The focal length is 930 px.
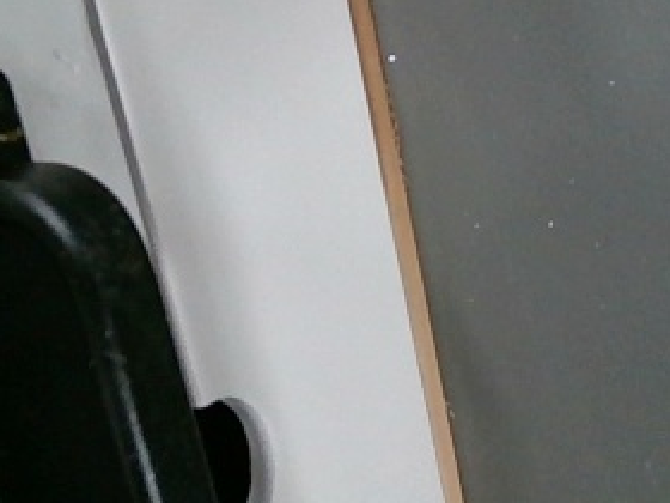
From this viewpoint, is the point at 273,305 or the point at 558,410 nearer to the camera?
the point at 273,305

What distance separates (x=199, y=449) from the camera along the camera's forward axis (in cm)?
17.1

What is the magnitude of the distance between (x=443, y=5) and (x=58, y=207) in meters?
0.160

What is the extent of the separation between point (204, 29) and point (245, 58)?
17 millimetres

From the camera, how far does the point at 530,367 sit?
12.00 inches

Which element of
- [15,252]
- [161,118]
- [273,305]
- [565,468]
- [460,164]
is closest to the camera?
[15,252]

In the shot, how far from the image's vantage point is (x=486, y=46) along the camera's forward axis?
0.894 ft

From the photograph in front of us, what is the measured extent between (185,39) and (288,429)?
10.3 cm

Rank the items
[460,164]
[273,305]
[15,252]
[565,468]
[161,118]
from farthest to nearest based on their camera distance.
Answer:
[565,468] > [460,164] > [273,305] > [161,118] > [15,252]

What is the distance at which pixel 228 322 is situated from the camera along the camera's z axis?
0.225 meters

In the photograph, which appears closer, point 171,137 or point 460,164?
point 171,137

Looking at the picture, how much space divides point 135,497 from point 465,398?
0.596 feet

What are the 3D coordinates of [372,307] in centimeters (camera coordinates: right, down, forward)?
(1.2, 1.7, 28.9)

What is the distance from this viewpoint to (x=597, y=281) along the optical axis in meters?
0.282

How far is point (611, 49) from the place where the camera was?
0.834ft

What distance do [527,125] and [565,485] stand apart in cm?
12.5

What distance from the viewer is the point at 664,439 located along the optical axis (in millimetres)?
289

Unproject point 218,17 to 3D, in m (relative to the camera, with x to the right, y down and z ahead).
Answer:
(-0.028, -0.057, 0.227)

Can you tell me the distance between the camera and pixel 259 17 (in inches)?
9.50

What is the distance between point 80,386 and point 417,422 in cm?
17.4

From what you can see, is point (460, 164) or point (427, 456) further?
point (427, 456)

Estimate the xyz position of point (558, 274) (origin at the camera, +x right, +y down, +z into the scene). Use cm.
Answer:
(7.0, 0.7, 28.7)

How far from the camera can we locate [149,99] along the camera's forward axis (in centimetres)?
20.5
